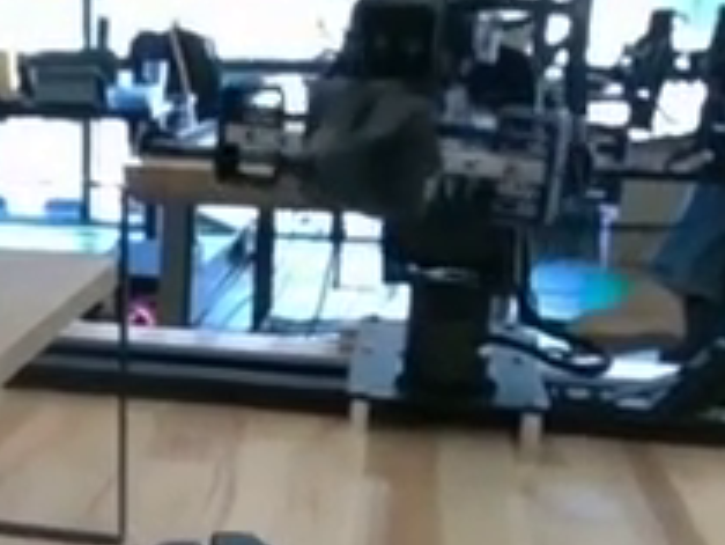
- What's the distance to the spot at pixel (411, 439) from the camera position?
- approx. 73.5 centimeters
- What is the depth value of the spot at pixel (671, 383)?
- approx. 78.9 centimeters
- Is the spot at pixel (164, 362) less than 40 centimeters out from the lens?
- no
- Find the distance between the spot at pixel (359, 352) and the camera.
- approx. 81.7 centimeters
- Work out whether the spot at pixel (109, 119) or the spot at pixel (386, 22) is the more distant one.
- the spot at pixel (109, 119)
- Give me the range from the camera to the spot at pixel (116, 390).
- approx. 77.1 centimeters
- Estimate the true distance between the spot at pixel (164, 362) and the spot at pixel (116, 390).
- approx. 4.6 centimeters
